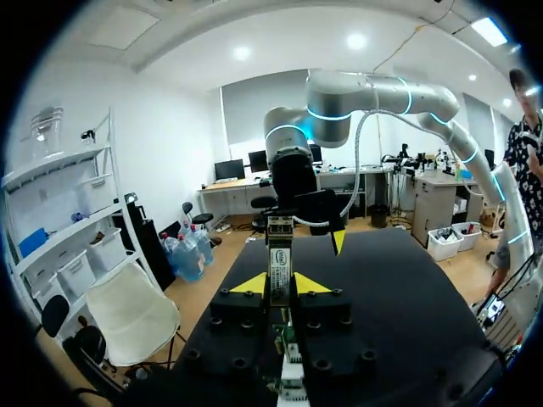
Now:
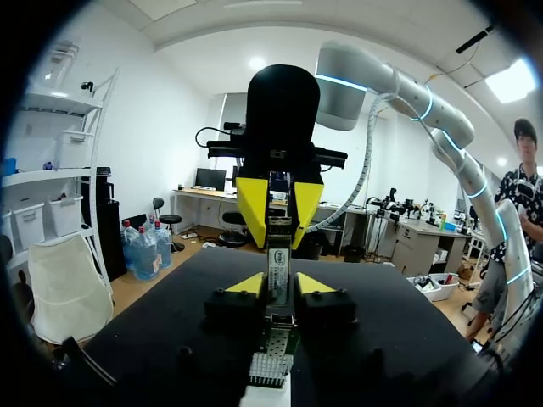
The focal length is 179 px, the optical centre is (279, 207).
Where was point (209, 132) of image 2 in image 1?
[215, 127]
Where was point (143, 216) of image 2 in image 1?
[177, 223]
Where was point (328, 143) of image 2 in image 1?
hidden
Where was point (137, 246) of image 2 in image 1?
[181, 252]
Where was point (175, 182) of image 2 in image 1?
[197, 183]
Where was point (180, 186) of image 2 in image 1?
[203, 186]
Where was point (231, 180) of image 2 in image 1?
[249, 166]
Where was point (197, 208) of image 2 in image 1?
[224, 200]
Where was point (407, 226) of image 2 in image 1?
[423, 180]
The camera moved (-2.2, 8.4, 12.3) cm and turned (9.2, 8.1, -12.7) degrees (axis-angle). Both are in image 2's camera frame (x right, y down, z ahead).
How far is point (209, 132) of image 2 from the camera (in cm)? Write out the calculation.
Same point in image 1: (215, 127)
Lens distortion: too large to triangulate
Depth by eye ≈ 296.9 cm
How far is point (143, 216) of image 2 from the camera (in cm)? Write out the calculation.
Same point in image 1: (177, 223)
Lens distortion: too large to triangulate
Depth by eye ≈ 182.8 cm
